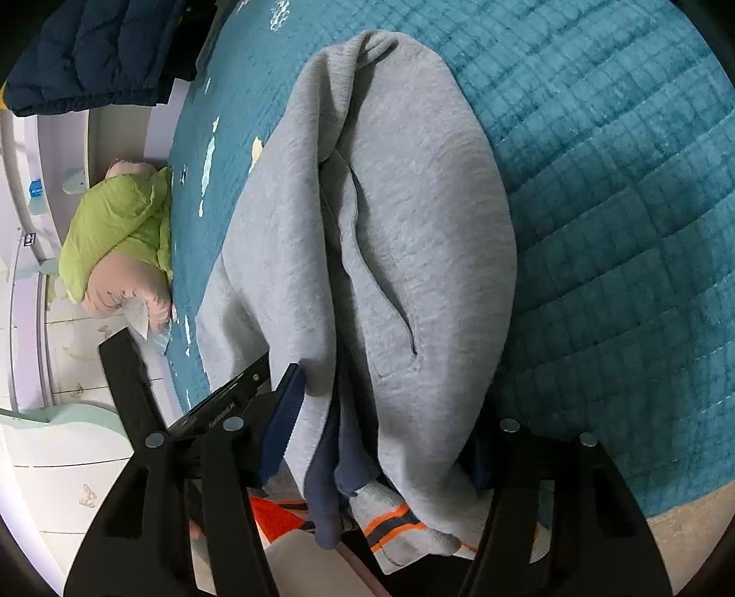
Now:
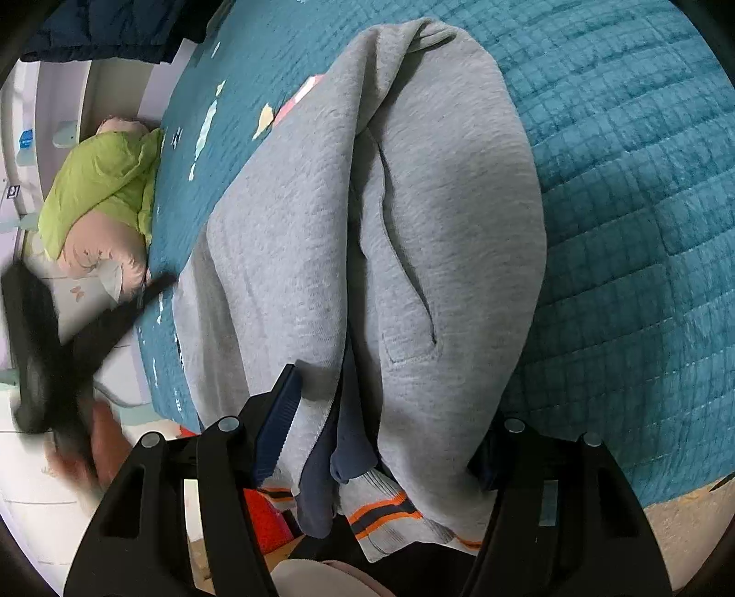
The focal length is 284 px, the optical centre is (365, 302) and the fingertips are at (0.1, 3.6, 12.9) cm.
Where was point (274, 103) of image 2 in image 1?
[262, 136]
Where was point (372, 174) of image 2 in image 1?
[346, 196]
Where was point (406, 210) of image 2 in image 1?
[379, 227]
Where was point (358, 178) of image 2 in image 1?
[334, 202]
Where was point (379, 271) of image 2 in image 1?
[358, 291]
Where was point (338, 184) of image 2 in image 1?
[305, 212]
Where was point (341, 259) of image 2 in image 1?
[320, 282]
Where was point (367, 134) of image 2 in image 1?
[337, 157]
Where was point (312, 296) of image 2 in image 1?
[296, 318]
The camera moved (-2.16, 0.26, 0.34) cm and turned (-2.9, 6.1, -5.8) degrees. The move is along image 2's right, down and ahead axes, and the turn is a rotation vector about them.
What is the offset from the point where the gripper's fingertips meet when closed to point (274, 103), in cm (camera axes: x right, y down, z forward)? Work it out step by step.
Same point in image 1: (262, 136)
Lens distortion: too large to triangulate
Depth by eye ~ 19.8 cm
Right of the camera ~ -8.1 cm
Down from the camera ~ -17.8 cm
Offset = (right, down, depth) - fingertips = (-8.1, -17.8, 19.8) - (0.1, 3.6, 12.9) = (-8.2, -21.4, 6.9) cm
If I closed now, would that point be between the fingertips? no
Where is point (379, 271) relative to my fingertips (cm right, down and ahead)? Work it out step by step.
Same point in image 1: (358, 291)
Lens distortion: small
Corrected for the turn = (358, 291) rotated by (2.9, -6.1, 5.8) degrees = (329, 274)
Parallax in x = 329 - 379 = -50 px
Pixels from centre = 329 - 365 = -36 px
Depth = (focal length * move right - pixels from centre * move ahead) / parallax = (284 * (-2.16) - (-36) * 0.34) / (-50) = (-613.44 - (-12.24)) / (-50) = -601.2 / (-50) = 12.0 cm
Right of the camera = (x - centre x) * depth / focal length = (379 - 365) * 12.0 / 284 = 0.6 cm
Down from the camera = (y - centre y) * depth / focal length = (271 - 302) * 12.0 / 284 = -1.3 cm
Offset = (right, down, depth) - fingertips = (0.6, -1.3, 12.0) - (0.1, 3.6, 12.9) = (0.5, -4.9, -0.9) cm
If I closed now, would that point be between the fingertips? no
